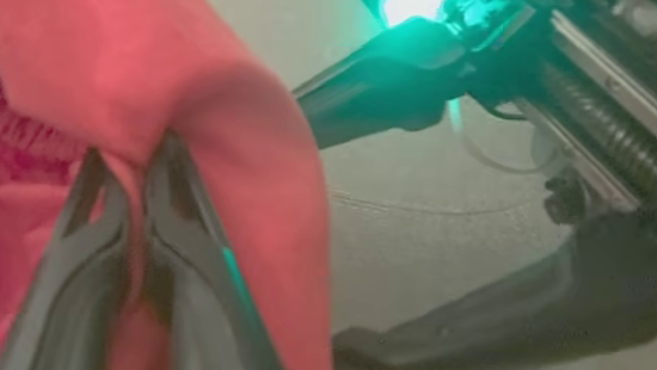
<question>Can you tell how far the spot at pixel (287, 62) is from the camera (millimeters)?</question>
<answer>approx. 503 mm</answer>
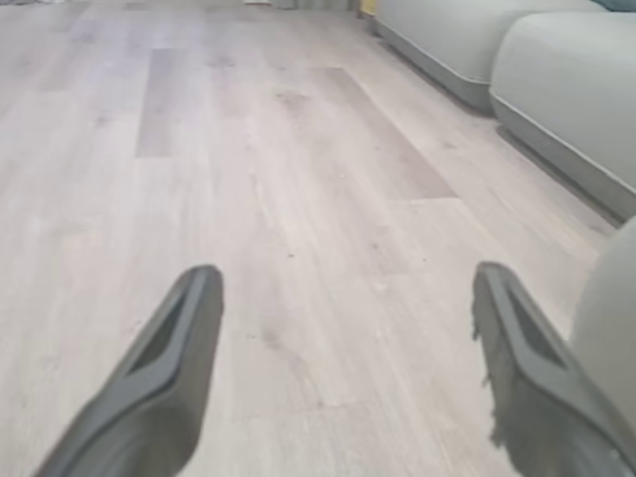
<question>Can you tell how far the spot at pixel (405, 226) is from the camera (millimeters)?</question>
<answer>approx. 1310 mm</answer>
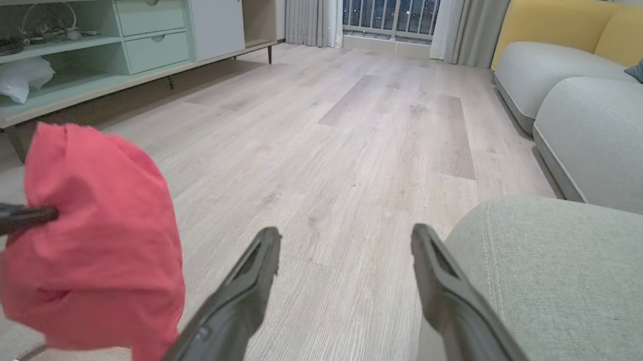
<question>Can you tell how far the spot at pixel (507, 80) is from the camera (millimeters)?</question>
<answer>approx. 2031 mm</answer>
